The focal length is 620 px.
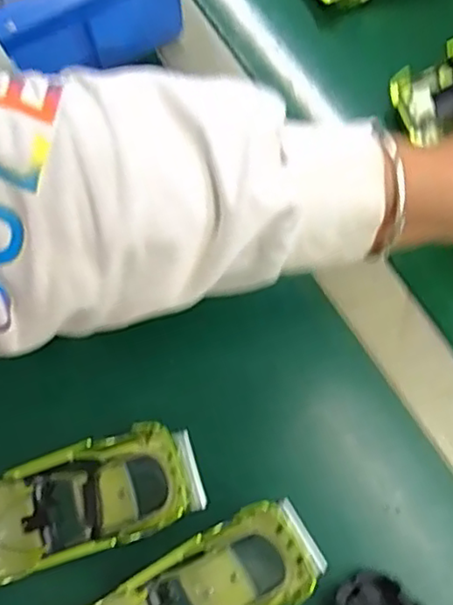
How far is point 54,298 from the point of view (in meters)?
0.270

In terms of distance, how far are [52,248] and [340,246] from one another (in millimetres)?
131

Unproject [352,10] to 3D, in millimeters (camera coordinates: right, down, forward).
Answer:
(90, -193, 465)

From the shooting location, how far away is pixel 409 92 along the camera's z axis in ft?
1.382

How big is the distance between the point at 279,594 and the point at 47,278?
0.185 m

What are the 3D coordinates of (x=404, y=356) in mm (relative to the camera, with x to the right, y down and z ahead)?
(107, 35, 364)

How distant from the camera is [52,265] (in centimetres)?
26.1

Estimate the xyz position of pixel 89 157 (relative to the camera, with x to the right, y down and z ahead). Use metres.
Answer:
(-0.048, -0.049, 0.246)

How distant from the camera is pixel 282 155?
27.6 cm

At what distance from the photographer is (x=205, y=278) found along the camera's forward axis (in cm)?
28.2

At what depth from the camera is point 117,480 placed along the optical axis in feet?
1.109

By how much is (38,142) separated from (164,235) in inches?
2.13

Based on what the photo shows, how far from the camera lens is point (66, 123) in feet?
0.806

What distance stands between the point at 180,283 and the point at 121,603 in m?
0.172

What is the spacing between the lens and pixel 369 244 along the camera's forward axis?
1.015 feet

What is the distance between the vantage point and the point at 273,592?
29.8 centimetres
